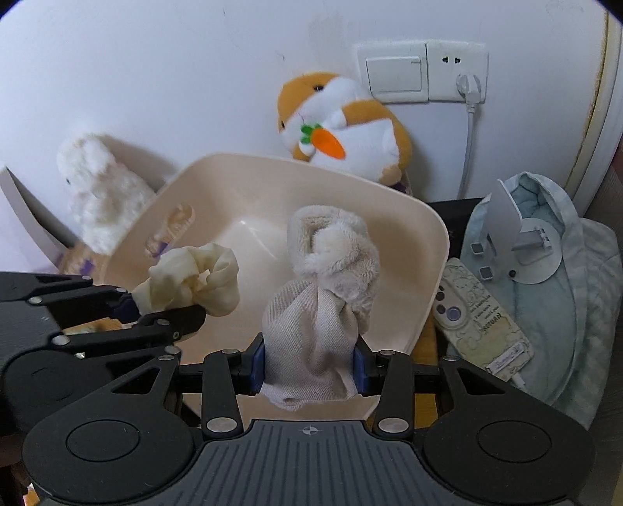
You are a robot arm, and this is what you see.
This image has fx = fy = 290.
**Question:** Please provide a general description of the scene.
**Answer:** A black gripper holds a soft, pale fabric item over a cream-coloured plastic basin, while part of another gripper with a cream fabric item is visible at the left. Plush toys rest near a white wall, and a phone and some pale blue fabric lie to the right of the basin.

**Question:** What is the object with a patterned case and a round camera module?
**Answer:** It is a mobile phone.

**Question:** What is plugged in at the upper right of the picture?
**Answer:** It is a white plug with a cable.

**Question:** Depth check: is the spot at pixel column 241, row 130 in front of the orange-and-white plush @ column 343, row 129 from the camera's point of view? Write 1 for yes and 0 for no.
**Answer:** 0

